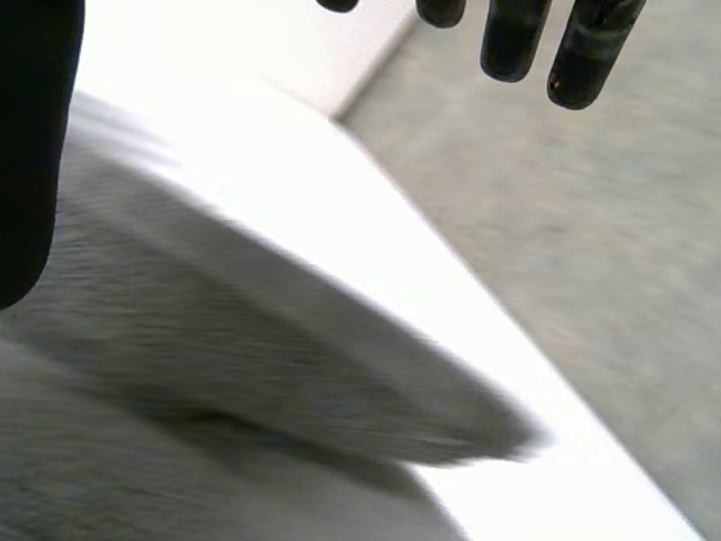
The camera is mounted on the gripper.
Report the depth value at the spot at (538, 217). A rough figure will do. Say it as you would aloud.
six hundred sixty-two millimetres

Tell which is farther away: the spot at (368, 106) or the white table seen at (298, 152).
the spot at (368, 106)

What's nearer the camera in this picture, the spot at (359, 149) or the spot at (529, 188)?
the spot at (529, 188)

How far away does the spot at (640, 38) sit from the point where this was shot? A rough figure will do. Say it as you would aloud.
six hundred twenty-four millimetres

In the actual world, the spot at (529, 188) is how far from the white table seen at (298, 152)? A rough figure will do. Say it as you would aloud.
two hundred sixty-one millimetres

